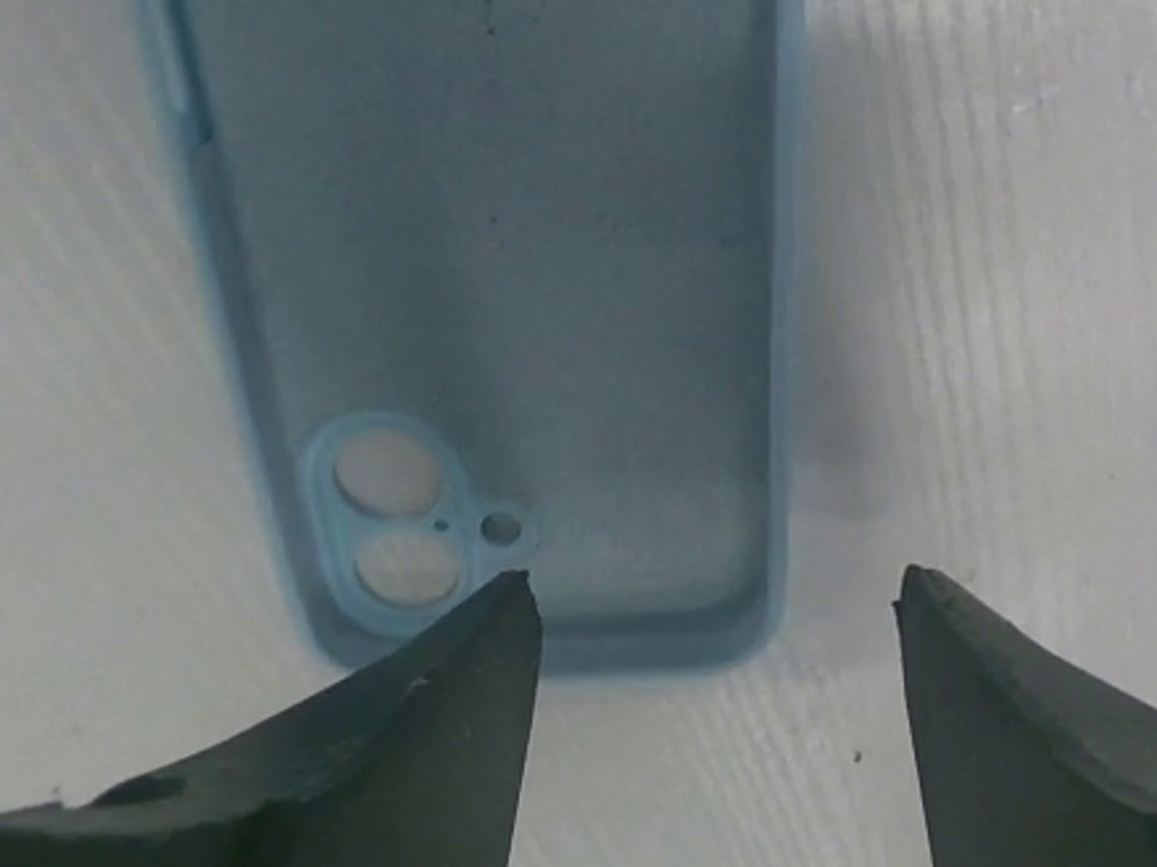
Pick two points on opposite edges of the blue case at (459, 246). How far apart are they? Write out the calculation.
True size ≈ 7.9 cm
Endpoints: (201, 246), (794, 246)
Size in pixels = 794 - 201 = 593 px
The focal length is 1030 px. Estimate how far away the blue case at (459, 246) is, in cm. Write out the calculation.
Distance = focal length · true size / size in pixels = 1030 · 7.9 / 593 = 13.7 cm
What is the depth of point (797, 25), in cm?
12.7
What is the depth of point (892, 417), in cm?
15.6
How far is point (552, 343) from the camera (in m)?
0.146
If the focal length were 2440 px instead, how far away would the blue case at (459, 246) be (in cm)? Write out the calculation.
Distance = focal length · true size / size in pixels = 2440 · 7.9 / 593 = 32.5 cm
